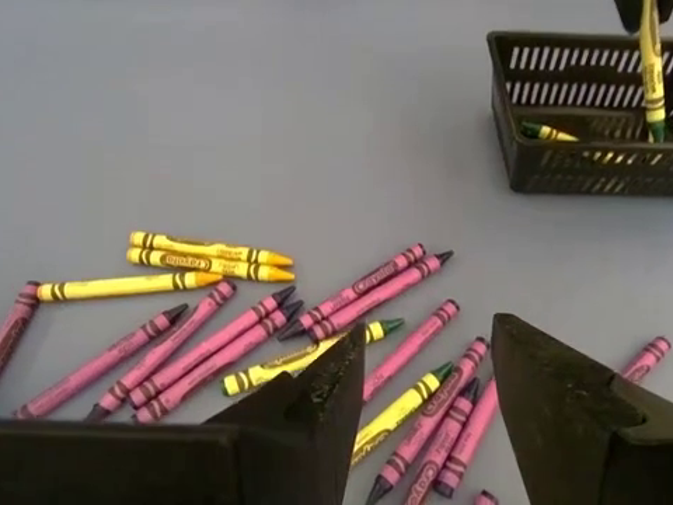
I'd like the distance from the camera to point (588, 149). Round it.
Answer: 23 centimeters.
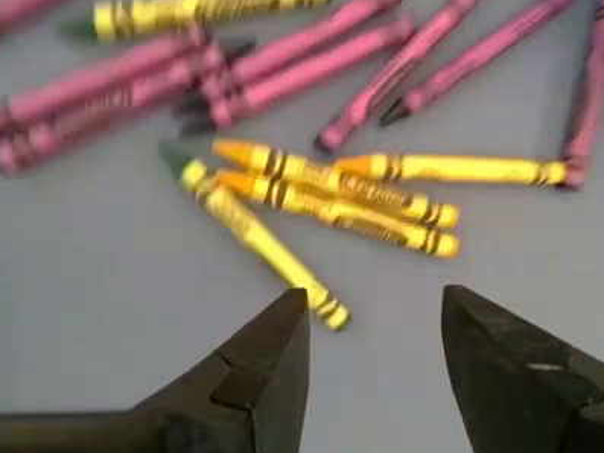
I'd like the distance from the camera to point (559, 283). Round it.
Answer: 20 centimeters.
